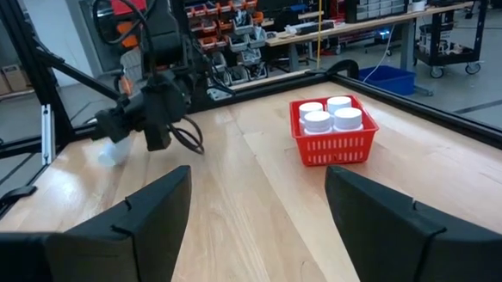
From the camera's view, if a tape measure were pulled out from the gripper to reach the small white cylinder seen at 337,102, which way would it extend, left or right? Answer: right
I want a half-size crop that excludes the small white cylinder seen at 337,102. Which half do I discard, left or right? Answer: right
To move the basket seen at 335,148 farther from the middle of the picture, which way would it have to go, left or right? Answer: right
